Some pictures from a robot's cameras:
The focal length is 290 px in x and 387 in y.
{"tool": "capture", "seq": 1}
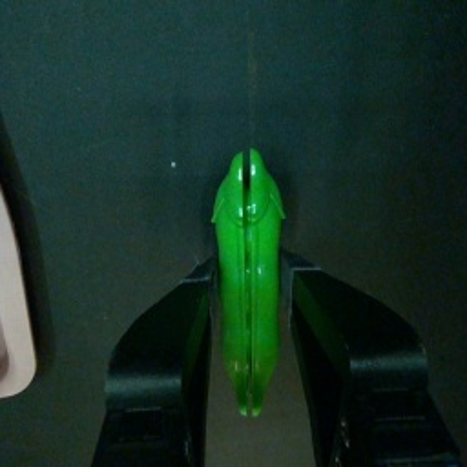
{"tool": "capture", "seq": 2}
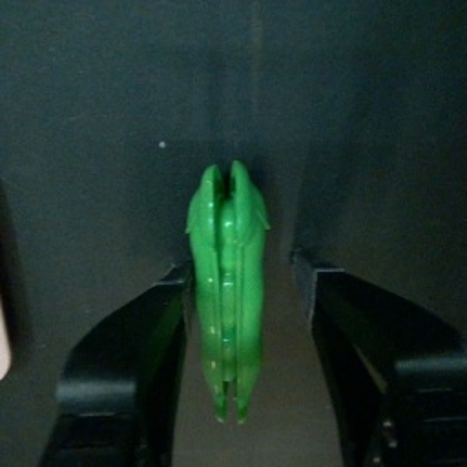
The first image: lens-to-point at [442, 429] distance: 66 millimeters
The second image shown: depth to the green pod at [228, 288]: 116 millimeters
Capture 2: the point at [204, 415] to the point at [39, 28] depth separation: 69 millimeters
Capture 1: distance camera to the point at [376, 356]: 72 millimeters
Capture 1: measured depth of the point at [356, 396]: 72 millimeters
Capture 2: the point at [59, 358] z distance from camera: 164 millimeters
